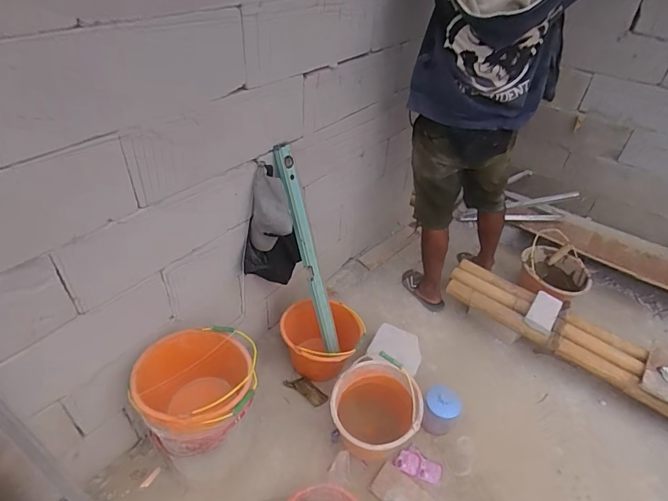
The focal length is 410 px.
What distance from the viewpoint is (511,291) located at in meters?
1.92

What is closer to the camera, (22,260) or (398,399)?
(22,260)

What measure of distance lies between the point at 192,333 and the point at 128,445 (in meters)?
0.54

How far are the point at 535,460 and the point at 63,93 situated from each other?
1.86 metres

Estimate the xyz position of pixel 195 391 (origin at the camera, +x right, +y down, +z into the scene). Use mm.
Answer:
(-462, 469, 1368)

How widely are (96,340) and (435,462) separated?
3.982 ft

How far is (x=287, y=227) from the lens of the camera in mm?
1370

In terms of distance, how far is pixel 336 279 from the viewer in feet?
7.29

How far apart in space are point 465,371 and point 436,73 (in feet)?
4.12

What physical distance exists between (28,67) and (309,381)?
1338 millimetres

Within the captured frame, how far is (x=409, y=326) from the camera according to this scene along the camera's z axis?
2.01 metres

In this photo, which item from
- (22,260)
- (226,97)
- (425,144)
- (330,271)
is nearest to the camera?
(22,260)

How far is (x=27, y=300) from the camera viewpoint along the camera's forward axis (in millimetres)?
929

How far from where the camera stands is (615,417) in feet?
5.58

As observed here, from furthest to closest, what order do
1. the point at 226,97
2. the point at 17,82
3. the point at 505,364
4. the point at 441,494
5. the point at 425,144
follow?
the point at 505,364, the point at 425,144, the point at 441,494, the point at 226,97, the point at 17,82

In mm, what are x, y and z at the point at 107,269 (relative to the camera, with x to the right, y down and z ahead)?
(-589, 49, 1068)

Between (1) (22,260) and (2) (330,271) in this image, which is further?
(2) (330,271)

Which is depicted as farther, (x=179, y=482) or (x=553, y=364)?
(x=553, y=364)

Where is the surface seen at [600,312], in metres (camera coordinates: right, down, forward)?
(1.418, 0.331, 2.179)

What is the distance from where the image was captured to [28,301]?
93.2 cm

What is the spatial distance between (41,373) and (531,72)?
172.1 cm

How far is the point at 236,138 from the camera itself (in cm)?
120.3

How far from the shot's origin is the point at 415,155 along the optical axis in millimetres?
1654
